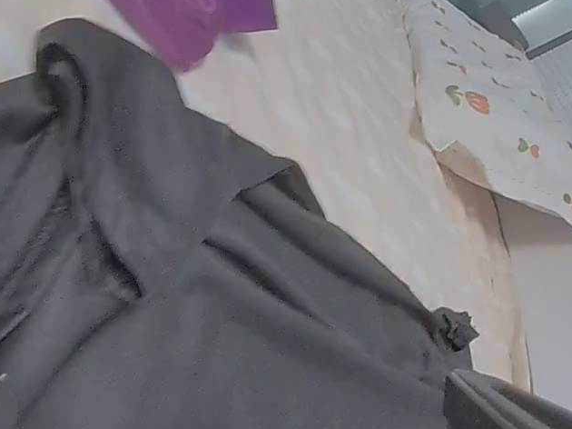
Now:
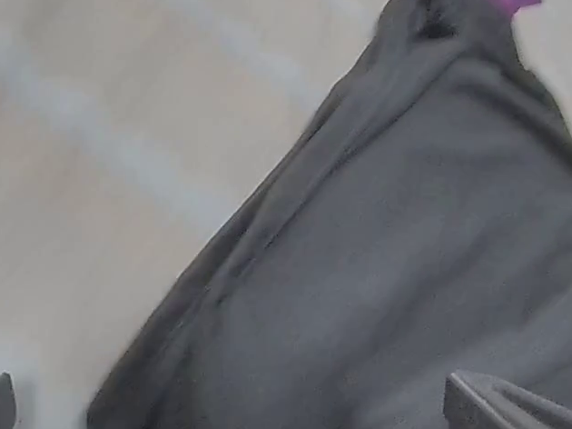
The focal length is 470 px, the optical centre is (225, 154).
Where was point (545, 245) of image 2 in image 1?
[201, 334]
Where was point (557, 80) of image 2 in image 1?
[296, 122]
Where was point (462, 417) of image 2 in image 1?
on the gripper
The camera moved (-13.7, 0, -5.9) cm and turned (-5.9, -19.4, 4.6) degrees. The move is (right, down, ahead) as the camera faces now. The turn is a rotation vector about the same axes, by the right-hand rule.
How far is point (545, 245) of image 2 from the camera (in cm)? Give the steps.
In image 1: (201, 334)
Lens distortion: too large to triangulate
Depth by eye ~ 25.7 cm
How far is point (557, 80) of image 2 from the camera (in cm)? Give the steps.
In image 1: (296, 122)
Lens distortion: too large to triangulate
Depth by eye ~ 38.8 cm
